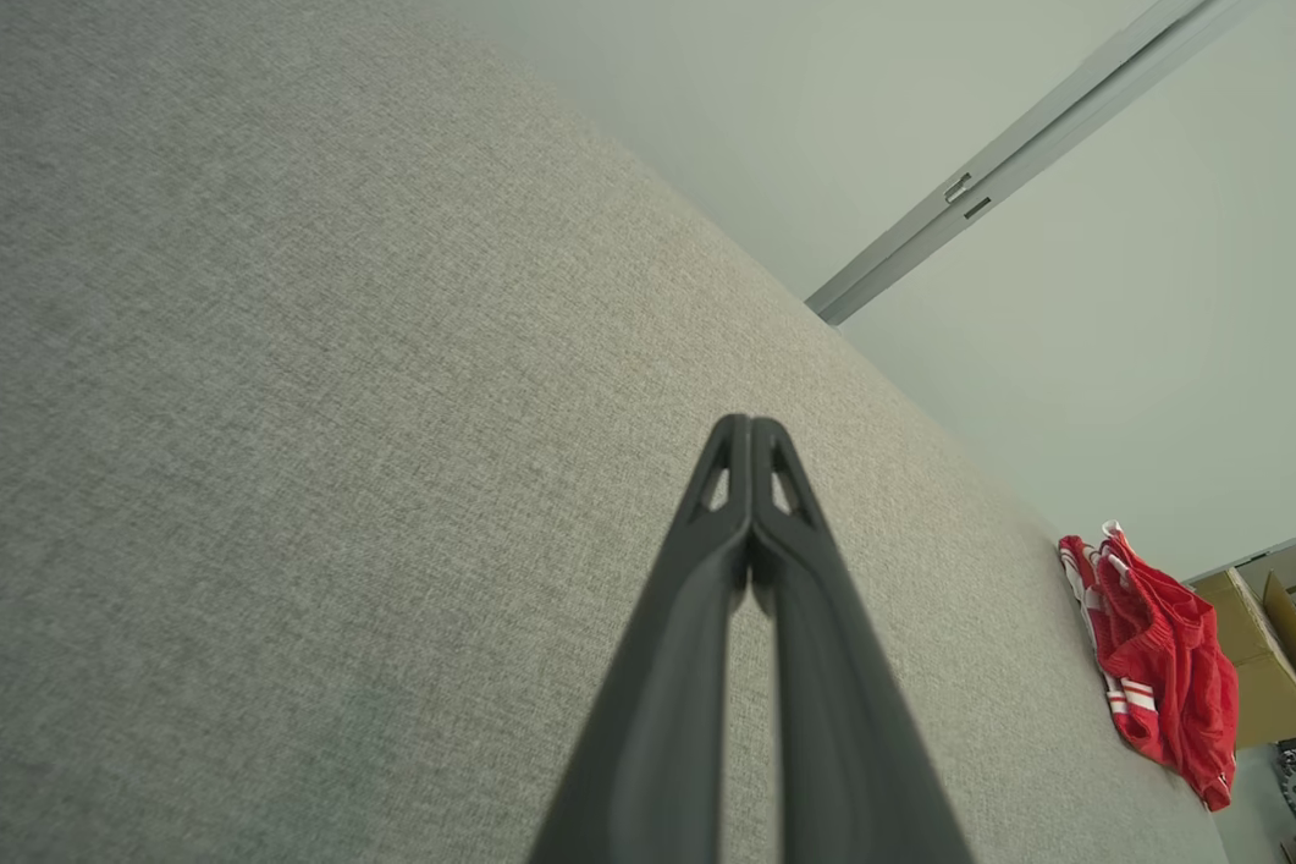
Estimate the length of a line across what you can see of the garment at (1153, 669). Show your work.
Real size: about 9.0 cm
Opposite edges: (1105, 685), (1221, 648)
Apparent size = sqrt((1221 - 1105)^2 + (685 - 648)^2) = 122 px
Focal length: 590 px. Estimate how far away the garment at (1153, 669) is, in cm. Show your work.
Distance from the camera = focal length * real size / apparent size = 590 * 9.0 / 122 = 43.5 cm
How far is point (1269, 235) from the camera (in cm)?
76.6
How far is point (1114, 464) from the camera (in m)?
1.023
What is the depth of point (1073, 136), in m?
0.713
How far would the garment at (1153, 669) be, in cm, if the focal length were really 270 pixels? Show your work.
Distance from the camera = focal length * real size / apparent size = 270 * 9.0 / 122 = 19.9 cm
